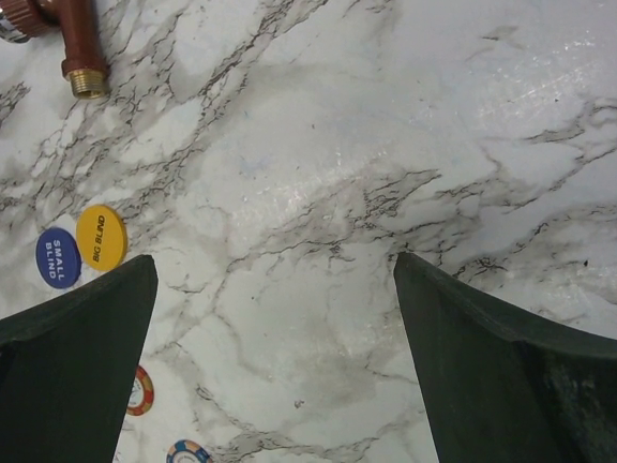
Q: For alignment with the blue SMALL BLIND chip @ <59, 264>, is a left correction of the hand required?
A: yes
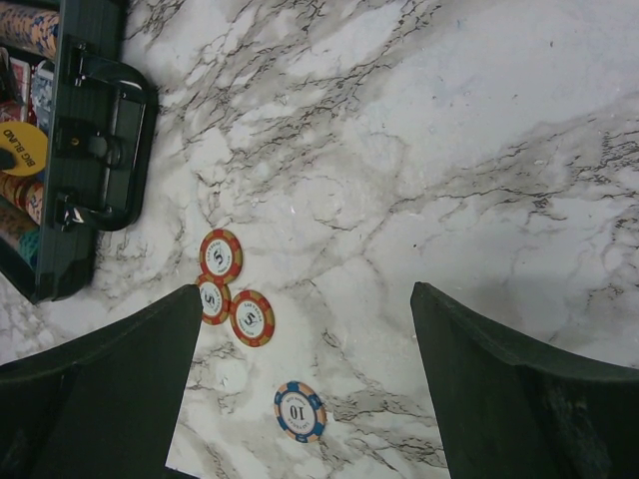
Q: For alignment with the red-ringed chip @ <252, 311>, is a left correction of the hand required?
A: yes
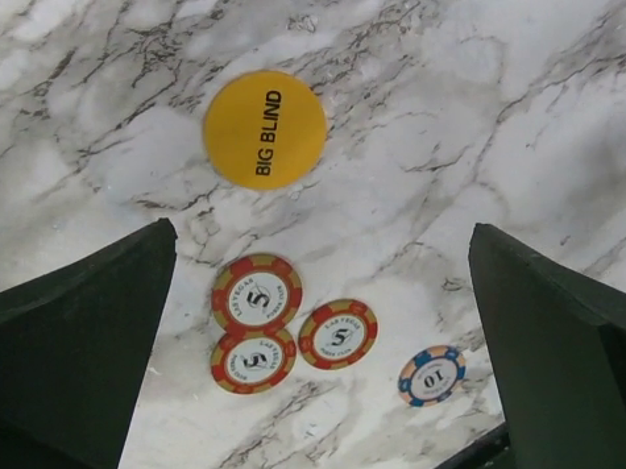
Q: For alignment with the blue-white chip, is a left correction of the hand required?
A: no
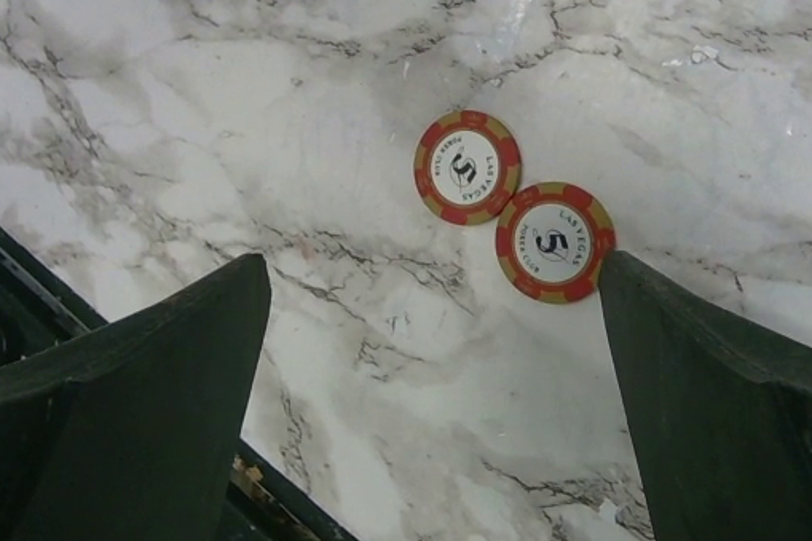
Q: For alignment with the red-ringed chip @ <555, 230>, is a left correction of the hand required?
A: no
